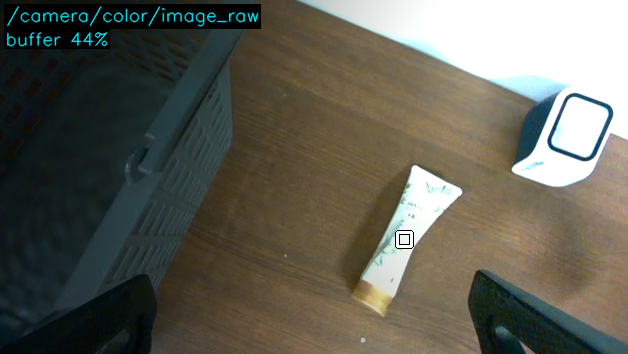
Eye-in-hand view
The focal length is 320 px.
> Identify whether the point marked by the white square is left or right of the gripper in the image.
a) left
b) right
b
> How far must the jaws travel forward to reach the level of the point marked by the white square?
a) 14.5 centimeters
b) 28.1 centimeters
b
